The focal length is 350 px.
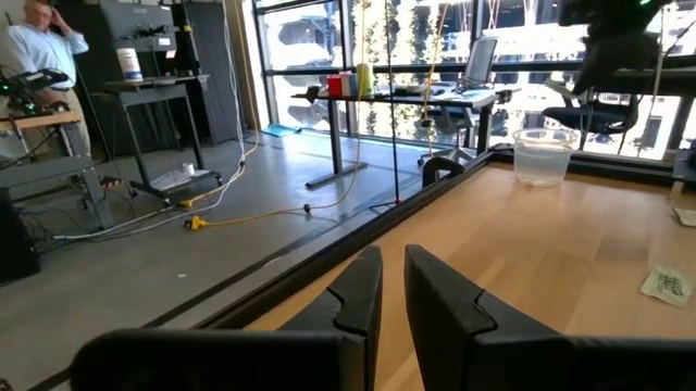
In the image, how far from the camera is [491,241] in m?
0.473

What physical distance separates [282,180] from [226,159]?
3.344 ft

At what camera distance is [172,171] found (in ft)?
9.972

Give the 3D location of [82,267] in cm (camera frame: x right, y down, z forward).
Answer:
(-156.7, 40.2, 203.0)

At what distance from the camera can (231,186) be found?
309.8cm

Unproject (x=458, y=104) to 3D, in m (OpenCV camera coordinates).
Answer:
(0.615, -0.539, 2.012)

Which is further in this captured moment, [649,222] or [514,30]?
[514,30]

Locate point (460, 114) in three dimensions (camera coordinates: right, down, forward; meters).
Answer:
(0.798, -0.615, 2.561)

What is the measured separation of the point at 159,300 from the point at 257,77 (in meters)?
3.517

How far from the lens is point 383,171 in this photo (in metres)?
3.255

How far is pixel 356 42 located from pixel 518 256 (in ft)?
12.004

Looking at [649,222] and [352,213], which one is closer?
[649,222]

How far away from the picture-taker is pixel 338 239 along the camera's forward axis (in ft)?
1.557

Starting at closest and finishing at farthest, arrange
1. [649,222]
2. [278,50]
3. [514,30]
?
[649,222] < [514,30] < [278,50]

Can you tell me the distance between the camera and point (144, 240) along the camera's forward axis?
2286 millimetres

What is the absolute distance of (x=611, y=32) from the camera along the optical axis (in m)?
0.461

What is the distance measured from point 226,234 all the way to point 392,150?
2047mm

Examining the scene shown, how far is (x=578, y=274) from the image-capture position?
1.288ft

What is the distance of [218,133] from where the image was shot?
4.046m

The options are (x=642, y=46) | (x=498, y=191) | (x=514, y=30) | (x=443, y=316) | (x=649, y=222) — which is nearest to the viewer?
(x=443, y=316)

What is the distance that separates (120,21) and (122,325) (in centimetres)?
200.4

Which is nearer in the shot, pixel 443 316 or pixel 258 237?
pixel 443 316

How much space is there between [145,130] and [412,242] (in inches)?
153.86
